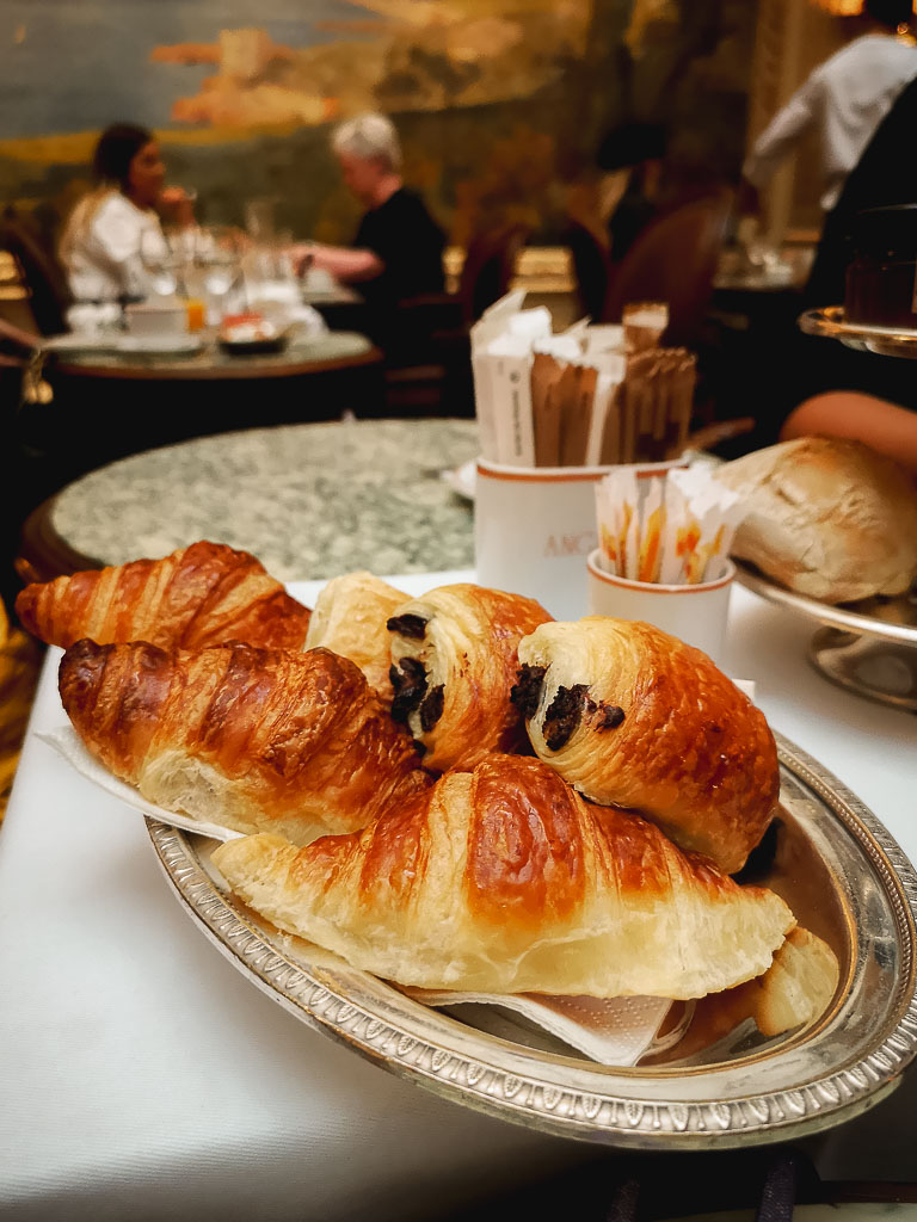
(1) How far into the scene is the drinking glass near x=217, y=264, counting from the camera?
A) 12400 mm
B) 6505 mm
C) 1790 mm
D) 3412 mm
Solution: C
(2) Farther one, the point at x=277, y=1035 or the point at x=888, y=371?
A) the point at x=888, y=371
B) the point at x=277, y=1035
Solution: A
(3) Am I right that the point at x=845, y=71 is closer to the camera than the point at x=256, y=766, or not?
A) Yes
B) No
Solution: B
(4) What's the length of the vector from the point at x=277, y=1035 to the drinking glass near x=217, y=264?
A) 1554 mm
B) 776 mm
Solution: A
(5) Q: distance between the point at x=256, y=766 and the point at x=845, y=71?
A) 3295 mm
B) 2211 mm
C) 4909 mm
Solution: B
